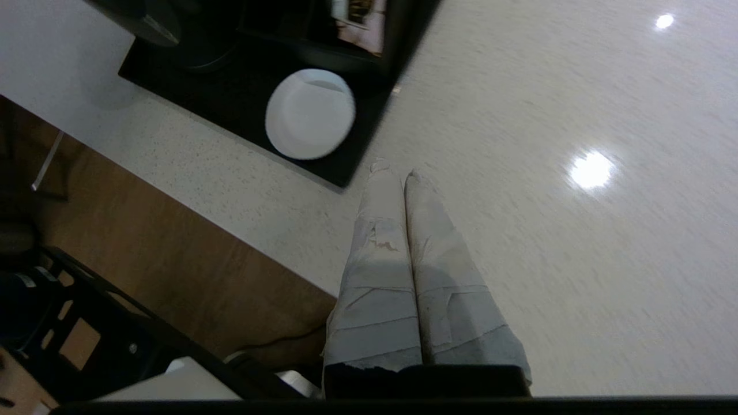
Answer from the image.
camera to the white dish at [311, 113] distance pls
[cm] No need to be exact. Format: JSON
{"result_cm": 41}
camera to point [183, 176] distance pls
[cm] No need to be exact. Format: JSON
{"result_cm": 46}
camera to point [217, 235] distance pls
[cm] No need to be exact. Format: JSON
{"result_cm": 132}
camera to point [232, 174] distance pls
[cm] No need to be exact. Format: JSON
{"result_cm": 44}
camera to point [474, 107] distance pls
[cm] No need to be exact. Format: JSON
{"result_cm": 37}
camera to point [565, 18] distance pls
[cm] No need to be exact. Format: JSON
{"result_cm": 36}
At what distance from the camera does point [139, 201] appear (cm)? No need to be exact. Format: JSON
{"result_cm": 144}
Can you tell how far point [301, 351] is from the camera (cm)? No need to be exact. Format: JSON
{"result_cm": 121}
